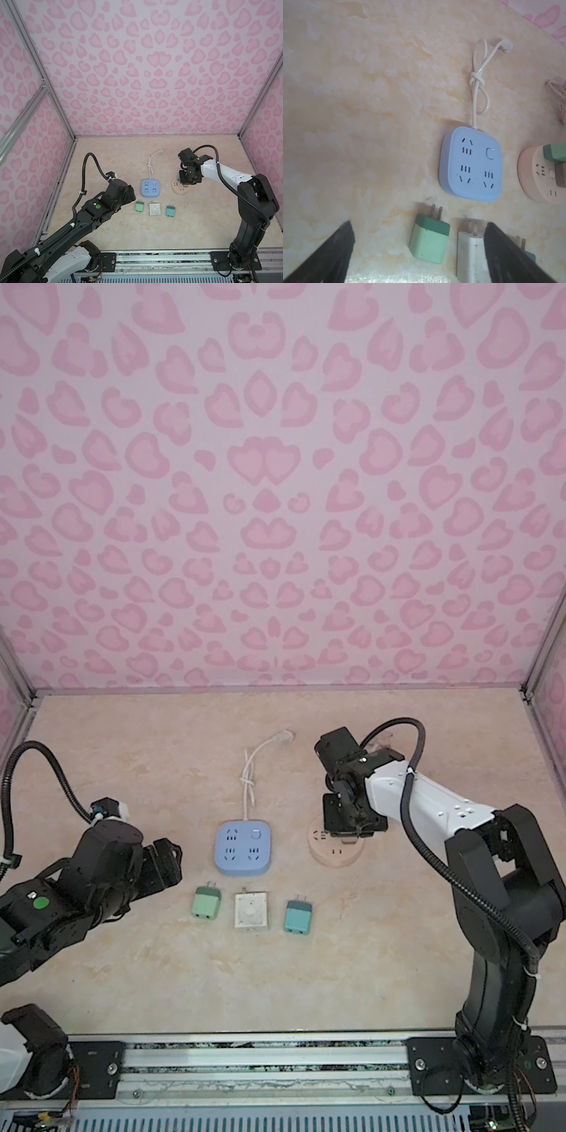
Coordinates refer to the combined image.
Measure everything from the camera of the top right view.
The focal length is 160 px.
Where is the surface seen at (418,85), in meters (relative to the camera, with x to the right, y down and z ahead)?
(-0.011, -0.087, 0.264)

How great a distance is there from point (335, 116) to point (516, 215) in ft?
1.086

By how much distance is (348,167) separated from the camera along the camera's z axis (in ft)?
0.647

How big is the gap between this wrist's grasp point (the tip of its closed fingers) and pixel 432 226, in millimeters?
116

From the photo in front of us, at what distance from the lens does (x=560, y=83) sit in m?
0.440

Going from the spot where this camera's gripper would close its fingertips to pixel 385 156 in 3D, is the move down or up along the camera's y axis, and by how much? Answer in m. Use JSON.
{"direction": "up", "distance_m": 0.032}

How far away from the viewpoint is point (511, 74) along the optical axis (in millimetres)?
367

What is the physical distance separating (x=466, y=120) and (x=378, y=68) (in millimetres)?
169

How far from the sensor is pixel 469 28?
34.6 cm

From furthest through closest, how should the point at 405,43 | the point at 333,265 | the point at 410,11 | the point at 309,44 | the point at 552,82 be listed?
1. the point at 552,82
2. the point at 410,11
3. the point at 405,43
4. the point at 309,44
5. the point at 333,265

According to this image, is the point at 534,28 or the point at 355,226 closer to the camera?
the point at 355,226

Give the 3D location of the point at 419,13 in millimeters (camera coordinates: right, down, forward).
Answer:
(-11, -227, 300)

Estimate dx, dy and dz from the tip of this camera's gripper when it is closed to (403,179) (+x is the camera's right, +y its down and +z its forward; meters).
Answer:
(-0.024, -0.001, 0.129)

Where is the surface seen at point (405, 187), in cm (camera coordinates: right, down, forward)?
(-2.8, 6.0, 22.1)

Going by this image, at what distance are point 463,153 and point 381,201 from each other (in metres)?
0.130

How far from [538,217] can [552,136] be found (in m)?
0.176

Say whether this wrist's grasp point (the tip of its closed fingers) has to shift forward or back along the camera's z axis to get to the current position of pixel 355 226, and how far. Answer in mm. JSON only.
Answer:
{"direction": "forward", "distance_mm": 94}

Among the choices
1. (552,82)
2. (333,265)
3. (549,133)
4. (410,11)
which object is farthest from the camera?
(552,82)

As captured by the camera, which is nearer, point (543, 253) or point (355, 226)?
point (355, 226)

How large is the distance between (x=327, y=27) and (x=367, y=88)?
10.2 centimetres

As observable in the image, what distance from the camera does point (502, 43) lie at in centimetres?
32.8

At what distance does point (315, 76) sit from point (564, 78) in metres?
0.593

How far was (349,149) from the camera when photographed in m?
0.202

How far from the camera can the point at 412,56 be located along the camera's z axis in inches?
10.70

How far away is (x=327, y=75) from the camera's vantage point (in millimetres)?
210

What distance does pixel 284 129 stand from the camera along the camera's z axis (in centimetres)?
17.9

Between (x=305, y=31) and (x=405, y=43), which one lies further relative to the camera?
(x=405, y=43)
